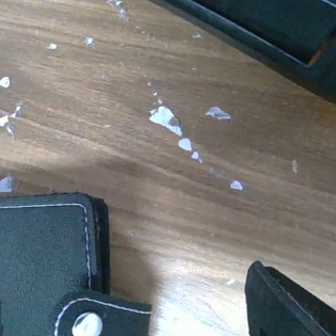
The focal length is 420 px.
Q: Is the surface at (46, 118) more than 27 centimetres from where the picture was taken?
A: nope
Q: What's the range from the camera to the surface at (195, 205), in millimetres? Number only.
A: 155
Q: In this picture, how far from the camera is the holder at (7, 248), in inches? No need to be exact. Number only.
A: 6
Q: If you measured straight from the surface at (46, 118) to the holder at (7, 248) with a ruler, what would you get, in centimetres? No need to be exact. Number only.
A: 5
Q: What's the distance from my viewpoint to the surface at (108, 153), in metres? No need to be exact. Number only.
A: 0.16
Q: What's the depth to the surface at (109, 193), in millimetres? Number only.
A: 159
